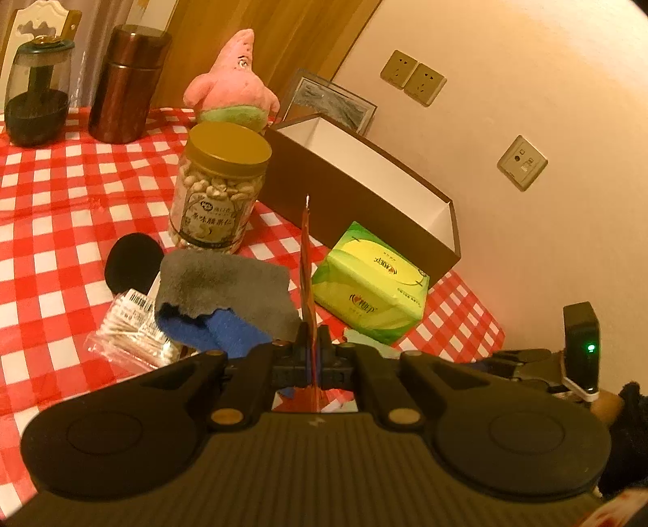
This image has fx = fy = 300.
If I want to set a napkin beside the brown canister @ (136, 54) on the side away from the green tissue pack @ (363, 280), which side of the brown canister is that in the image, right or left?
Options: right | left
Answer: left
Someone behind the camera has a finger on the brown canister. Should I tell them to slide it left or right to reach the green tissue pack @ (363, 280)?
Options: left | right
Answer: right
Suppose the picture is drawn on a screen starting at its bottom row. Which shows up first, the brown canister or the green tissue pack @ (363, 280)?
Options: the brown canister | the green tissue pack
Answer: the green tissue pack
With a depth crop keeping only points closer than some threshold, which of the plastic-wrapped pack @ (129, 337) or the brown canister could be kept while the other is removed?
Options: the plastic-wrapped pack | the brown canister
Answer: the plastic-wrapped pack
With y measured upward from the image's bottom edge, is the y of the plastic-wrapped pack @ (129, 337) greater than the y of the brown canister?
Options: no | yes
Answer: no
